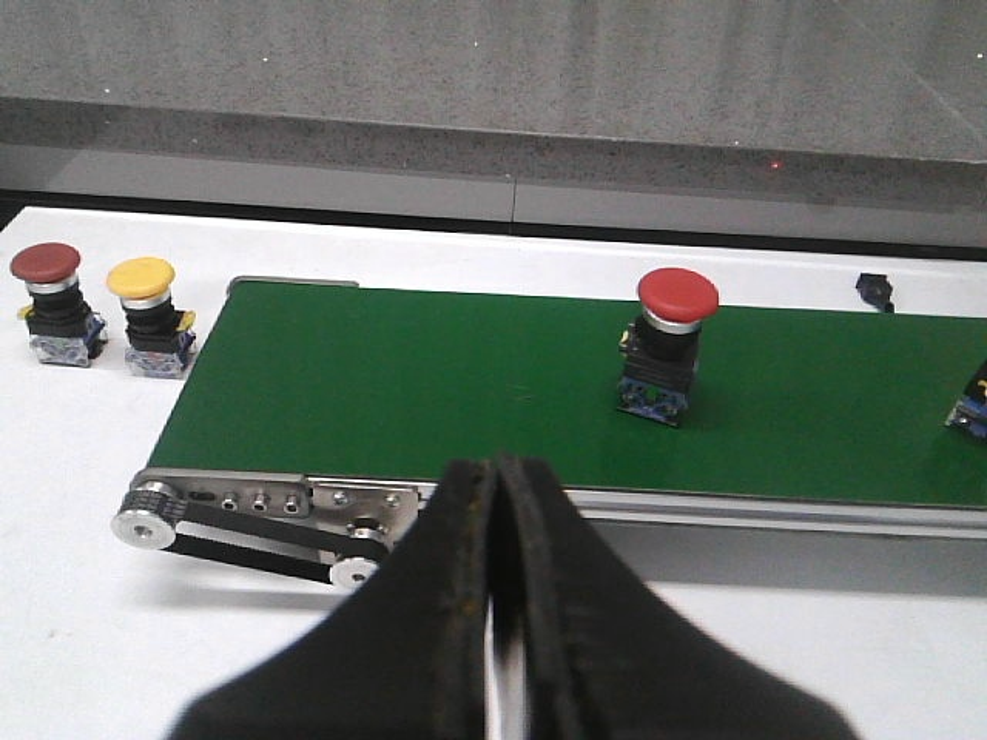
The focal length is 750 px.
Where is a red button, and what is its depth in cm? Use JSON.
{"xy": [674, 338], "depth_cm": 36.4}
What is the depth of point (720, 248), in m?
0.65
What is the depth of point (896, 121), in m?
0.63
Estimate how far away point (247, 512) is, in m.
0.36
